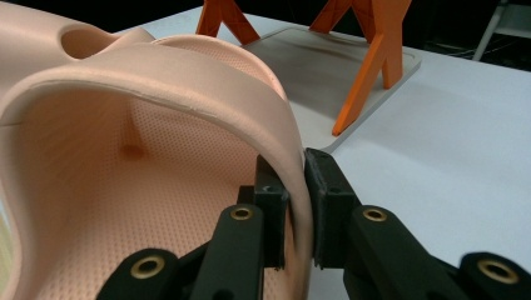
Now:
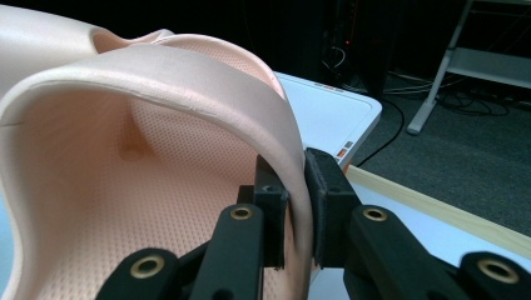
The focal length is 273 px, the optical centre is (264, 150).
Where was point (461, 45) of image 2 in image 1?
[514, 2]
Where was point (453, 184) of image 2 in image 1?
hidden
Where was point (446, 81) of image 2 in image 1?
[493, 46]
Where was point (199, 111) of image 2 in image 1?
moved
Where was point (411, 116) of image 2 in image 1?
hidden
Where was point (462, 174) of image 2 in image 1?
hidden
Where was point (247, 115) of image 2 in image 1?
moved
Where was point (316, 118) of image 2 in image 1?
out of view
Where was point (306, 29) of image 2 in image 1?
out of view
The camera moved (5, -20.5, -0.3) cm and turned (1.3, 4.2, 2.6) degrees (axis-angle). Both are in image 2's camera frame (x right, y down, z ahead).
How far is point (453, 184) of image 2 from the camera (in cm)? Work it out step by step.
In image 1: hidden, so can't triangulate
Depth by eye ≈ 128.0 cm
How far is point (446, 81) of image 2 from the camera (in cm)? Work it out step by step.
In image 1: (493, 46)
Lens distortion: small
Corrected for the turn = (493, 46) rotated by (-1.3, -4.2, -2.6) degrees = (455, 49)
Disparity in y = 49 - 81 = -32 px
Pixels from centre = 49 - 150 = -101 px
Depth = (focal length · move down - pixels from centre · move ahead) / disparity = (273 · (-20.5) - (-101) · (-0.3)) / (-32) = (-5596.5 - 30.3) / (-32) = -5626.8 / (-32) = 175.8 cm
